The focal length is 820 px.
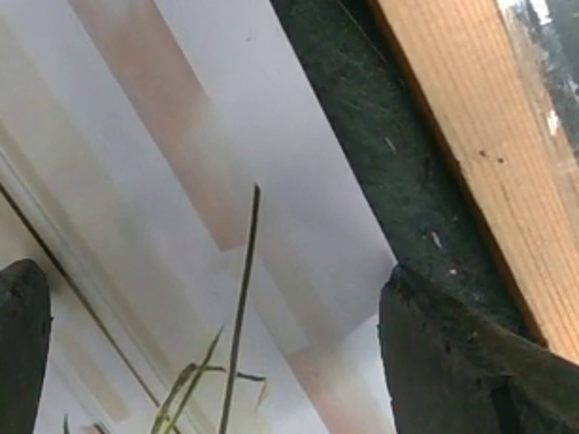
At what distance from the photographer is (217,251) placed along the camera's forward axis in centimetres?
15.0

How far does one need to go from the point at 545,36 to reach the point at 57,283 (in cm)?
9.7

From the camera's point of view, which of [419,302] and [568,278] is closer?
[419,302]

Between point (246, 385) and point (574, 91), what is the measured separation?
83 mm

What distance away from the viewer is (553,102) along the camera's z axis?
0.482 feet

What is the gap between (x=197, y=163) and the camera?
14.0cm

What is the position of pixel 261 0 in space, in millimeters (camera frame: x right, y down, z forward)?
(-5, -34, 128)

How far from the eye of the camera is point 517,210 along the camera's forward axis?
14.9 cm

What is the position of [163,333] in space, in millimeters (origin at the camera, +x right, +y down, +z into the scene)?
(-25, 22, 157)

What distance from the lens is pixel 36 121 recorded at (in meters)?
0.132

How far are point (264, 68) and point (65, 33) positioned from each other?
33 mm

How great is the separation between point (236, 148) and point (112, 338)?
4.6 cm

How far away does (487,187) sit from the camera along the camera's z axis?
5.77 inches

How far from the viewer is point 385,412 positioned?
0.570 feet

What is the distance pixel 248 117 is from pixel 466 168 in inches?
1.55

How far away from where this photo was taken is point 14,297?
12.3cm

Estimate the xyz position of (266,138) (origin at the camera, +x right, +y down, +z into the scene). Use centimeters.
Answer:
(-0.4, -1.3, 14.0)

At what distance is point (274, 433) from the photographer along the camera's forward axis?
6.80 inches
